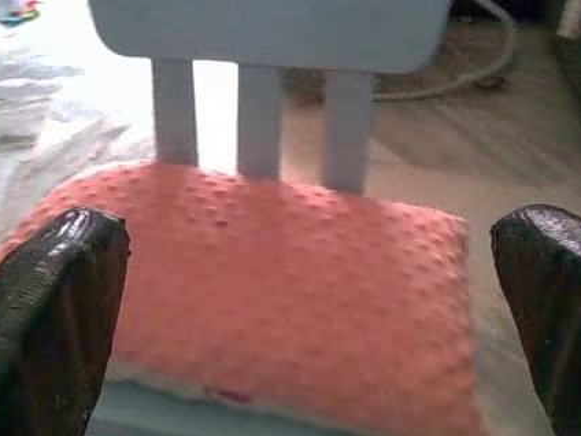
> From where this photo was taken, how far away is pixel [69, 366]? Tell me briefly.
Approximately 3.0 inches.
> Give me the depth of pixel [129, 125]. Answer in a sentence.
I'd estimate 52.0 inches.
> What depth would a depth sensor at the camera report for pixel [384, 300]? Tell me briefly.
Looks like 16.8 inches.
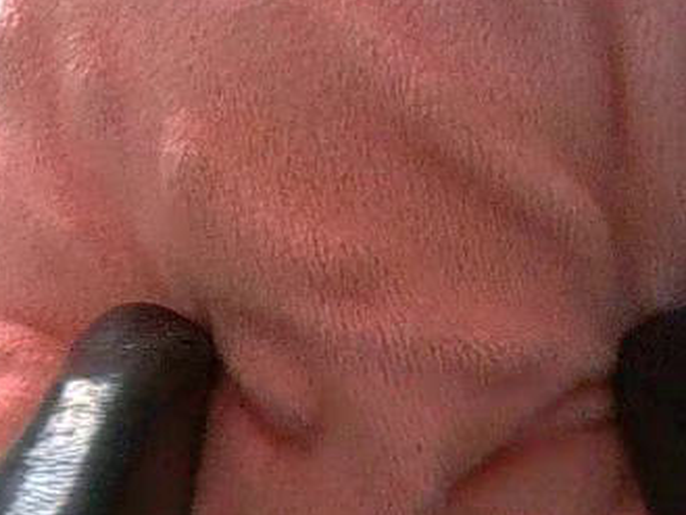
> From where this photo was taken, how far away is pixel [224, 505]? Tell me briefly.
Approximately 3.5 inches.
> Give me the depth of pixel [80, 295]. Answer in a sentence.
I'd estimate 4.1 inches.
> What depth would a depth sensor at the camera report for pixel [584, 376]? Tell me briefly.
Looks like 3.5 inches.
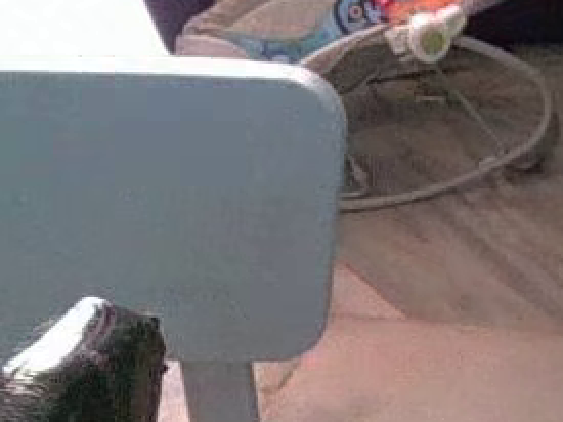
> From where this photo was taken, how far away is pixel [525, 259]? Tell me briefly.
Approximately 49.4 inches.
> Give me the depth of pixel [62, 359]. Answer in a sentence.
I'd estimate 3.2 inches.
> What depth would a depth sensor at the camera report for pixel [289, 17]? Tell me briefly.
Looks like 61.3 inches.
